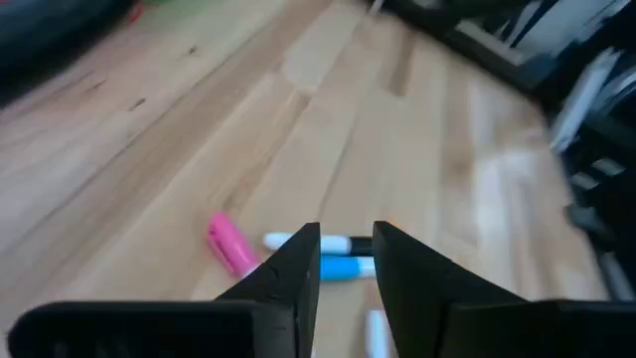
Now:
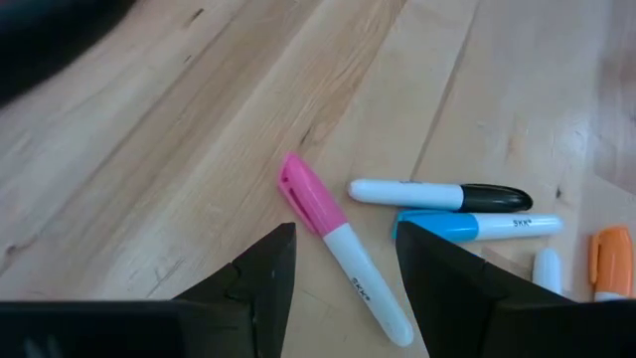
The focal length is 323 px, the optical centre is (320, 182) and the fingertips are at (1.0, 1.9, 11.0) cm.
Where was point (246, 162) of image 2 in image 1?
[179, 219]
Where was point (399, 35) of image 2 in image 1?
[301, 129]
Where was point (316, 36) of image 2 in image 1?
[238, 125]
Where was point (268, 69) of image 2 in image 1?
[199, 147]
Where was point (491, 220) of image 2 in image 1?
[369, 261]
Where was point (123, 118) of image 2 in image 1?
[69, 181]
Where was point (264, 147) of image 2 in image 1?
[195, 208]
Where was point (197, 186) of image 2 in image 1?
[135, 237]
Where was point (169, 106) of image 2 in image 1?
[111, 173]
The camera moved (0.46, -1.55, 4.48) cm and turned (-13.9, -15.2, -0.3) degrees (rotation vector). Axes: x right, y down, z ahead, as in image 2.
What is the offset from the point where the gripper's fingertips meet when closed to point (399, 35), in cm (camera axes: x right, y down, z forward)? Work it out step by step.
Same point in image 1: (301, 129)
Lens distortion: small
Without the rotation = (301, 129) rotated by (13.9, 15.2, 0.3) degrees = (390, 41)
Disparity in x = 390 - 399 = -9 px, too small to triangulate
Depth ≈ 19.3 cm
Right of the camera = (x - centre x) × depth / focal length = (399 - 320) × 19.3 / 323 = 4.7 cm
Down from the camera = (y - centre y) × depth / focal length = (35 - 182) × 19.3 / 323 = -8.8 cm
Offset = (right, down, depth) - fingertips = (4.7, -8.8, 19.3) - (1.0, 1.9, 11.0) = (3.7, -10.7, 8.3) cm
Is that point where the fingertips would close? no
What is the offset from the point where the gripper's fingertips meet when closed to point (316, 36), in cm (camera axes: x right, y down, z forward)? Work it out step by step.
Same point in image 1: (238, 125)
Lens distortion: small
Without the rotation = (238, 125) rotated by (13.9, 15.2, 0.3) degrees = (324, 42)
Disparity in x = 324 - 316 = 8 px, too small to triangulate
Depth ≈ 18.0 cm
Right of the camera = (x - centre x) × depth / focal length = (316 - 320) × 18.0 / 323 = -0.2 cm
Down from the camera = (y - centre y) × depth / focal length = (36 - 182) × 18.0 / 323 = -8.1 cm
Offset = (right, down, depth) - fingertips = (-0.2, -8.1, 18.0) - (1.0, 1.9, 11.0) = (-1.2, -10.0, 7.0) cm
Is that point where the fingertips would close? no
